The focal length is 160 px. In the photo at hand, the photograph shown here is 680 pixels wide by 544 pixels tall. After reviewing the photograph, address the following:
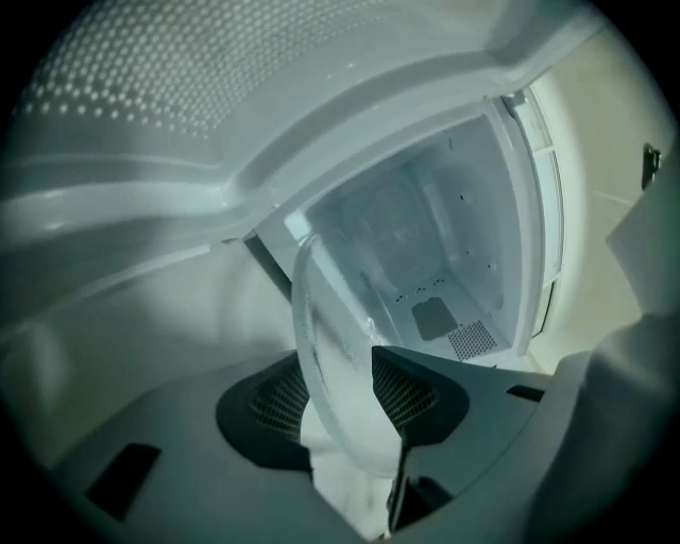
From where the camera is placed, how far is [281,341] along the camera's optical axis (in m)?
0.13

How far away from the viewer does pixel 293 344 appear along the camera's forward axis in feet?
0.46

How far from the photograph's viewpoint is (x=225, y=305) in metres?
0.10

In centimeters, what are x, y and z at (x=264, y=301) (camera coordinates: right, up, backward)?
(-6.8, -2.7, -13.2)

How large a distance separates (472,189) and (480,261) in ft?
0.43

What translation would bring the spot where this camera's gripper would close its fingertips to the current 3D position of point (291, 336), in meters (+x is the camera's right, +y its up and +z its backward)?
(-0.055, -0.009, -0.033)

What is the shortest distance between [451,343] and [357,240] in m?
0.29

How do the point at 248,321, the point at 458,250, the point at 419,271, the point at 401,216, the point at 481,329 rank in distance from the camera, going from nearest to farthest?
1. the point at 248,321
2. the point at 481,329
3. the point at 458,250
4. the point at 401,216
5. the point at 419,271

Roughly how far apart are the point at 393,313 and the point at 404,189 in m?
0.28

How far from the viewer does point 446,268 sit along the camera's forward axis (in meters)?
0.37

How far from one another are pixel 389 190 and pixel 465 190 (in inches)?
6.65

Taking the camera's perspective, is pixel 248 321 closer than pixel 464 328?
Yes

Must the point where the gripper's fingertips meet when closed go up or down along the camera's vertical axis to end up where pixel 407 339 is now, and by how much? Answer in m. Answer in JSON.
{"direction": "down", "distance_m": 0.079}

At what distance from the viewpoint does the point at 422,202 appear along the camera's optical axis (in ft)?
1.03

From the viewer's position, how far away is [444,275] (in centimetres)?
36.7

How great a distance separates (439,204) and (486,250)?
129 mm

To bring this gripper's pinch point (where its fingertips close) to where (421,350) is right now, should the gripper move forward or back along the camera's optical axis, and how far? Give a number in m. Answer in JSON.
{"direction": "forward", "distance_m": 0.136}

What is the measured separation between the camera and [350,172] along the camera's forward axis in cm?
9.6

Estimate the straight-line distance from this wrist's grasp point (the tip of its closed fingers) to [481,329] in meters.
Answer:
0.25

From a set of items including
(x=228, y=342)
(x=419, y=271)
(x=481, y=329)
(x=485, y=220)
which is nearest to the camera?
(x=228, y=342)

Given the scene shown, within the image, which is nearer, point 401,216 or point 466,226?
point 466,226

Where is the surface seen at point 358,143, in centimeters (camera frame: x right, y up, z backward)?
(1.0, 7.7, -8.1)

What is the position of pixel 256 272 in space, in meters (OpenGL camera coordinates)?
(-0.077, -0.002, -0.136)

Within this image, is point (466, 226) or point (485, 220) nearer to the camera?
point (485, 220)

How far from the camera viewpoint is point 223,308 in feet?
0.32

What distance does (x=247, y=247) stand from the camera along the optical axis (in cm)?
13.5
